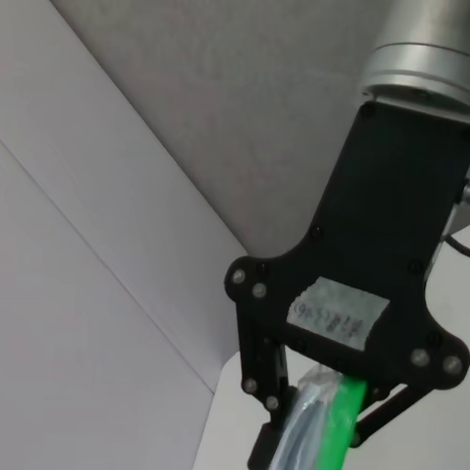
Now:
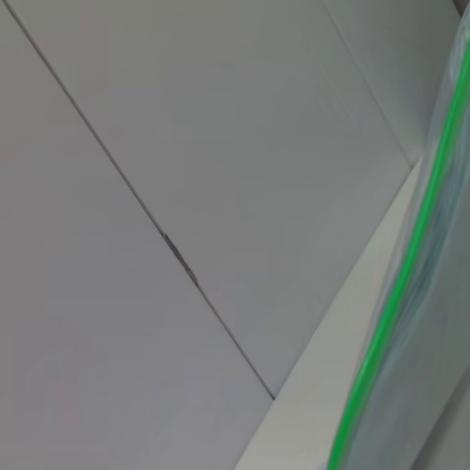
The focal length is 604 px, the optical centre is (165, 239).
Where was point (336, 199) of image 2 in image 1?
[133, 448]
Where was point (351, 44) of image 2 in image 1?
[123, 278]
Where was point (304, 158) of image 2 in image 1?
[90, 413]
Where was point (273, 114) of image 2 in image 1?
[47, 376]
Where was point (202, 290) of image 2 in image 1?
out of view
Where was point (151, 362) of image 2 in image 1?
out of view
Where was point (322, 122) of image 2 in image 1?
[104, 367]
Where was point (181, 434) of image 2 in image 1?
out of view
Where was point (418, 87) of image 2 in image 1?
[197, 302]
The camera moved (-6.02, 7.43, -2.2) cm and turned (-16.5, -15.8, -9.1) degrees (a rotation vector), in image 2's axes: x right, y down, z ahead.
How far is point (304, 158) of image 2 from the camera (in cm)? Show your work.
In image 1: (90, 413)
Lens distortion: small
Without the rotation = (90, 413) rotated by (16.5, 15.8, 9.1) degrees = (246, 234)
Parallax in y = 234 - 158 = 76 px
Pixels from centre = 234 - 239 = -5 px
Depth = (focal length × move down - pixels from centre × move ahead) / parallax = (604 × 7.43 - (-5) × (-2.2)) / 76 = (4487.72 - 11) / 76 = 4476.72 / 76 = 58.9 cm
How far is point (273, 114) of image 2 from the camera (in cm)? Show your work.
In image 1: (47, 376)
Lens distortion: small
Without the rotation = (47, 376) rotated by (16.5, 15.8, 9.1) degrees = (211, 192)
Parallax in y = 192 - 114 = 78 px
Pixels from centre = 192 - 239 = -47 px
Depth = (focal length × move down - pixels from centre × move ahead) / parallax = (604 × 7.43 - (-47) × (-2.2)) / 78 = (4487.72 - 103.4) / 78 = 4384.32 / 78 = 56.2 cm
